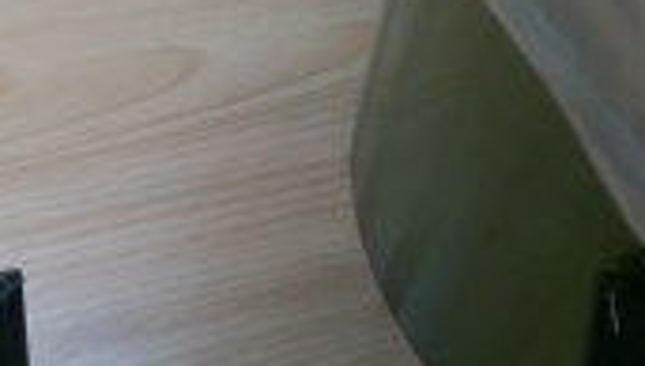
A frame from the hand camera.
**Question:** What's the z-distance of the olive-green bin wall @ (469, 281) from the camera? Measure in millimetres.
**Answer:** 135 millimetres

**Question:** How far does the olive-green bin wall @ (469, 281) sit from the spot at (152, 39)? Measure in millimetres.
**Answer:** 94 millimetres

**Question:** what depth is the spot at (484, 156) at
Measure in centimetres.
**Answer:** 12.4 centimetres

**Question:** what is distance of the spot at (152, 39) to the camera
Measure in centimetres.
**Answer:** 18.6 centimetres

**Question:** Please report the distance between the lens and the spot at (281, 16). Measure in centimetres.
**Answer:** 20.2 centimetres

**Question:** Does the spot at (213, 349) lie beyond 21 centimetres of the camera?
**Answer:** no

